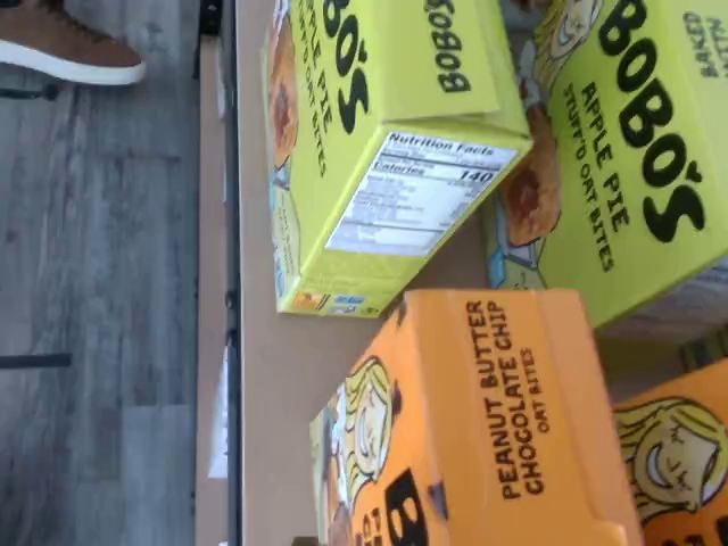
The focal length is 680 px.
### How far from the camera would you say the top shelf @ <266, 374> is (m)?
0.305m.

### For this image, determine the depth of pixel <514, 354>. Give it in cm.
16.7cm.

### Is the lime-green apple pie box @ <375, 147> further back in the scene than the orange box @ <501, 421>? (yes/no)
Yes.

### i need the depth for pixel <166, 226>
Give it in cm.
110.4cm.

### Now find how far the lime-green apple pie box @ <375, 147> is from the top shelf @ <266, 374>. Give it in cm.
14.2cm.

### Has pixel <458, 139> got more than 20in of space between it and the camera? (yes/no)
No.

